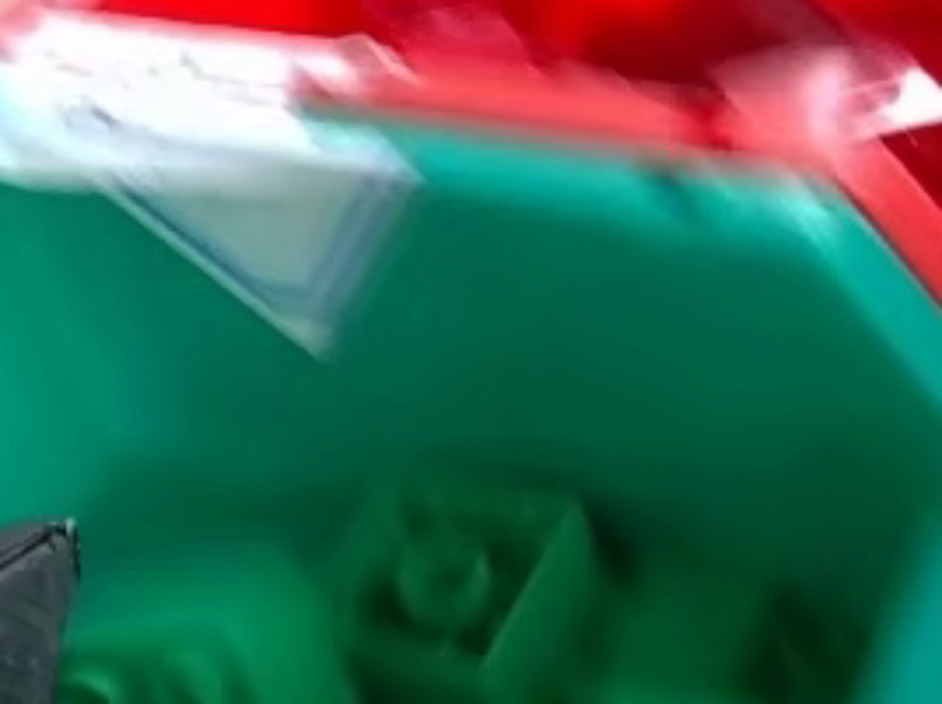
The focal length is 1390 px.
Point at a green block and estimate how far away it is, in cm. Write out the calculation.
Pixel: (463, 576)
Endpoints: (346, 552), (583, 638)
Size in pixels = √((583 − 346)² + (638 − 552)²) = 252 px
Actual size ≈ 3.6 cm
Distance from the camera = focal length × actual size ÷ size in pixels = 1390 × 3.6 ÷ 252 = 19.9 cm
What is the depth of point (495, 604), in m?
0.18
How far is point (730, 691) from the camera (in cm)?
18.1
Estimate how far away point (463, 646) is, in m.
0.18
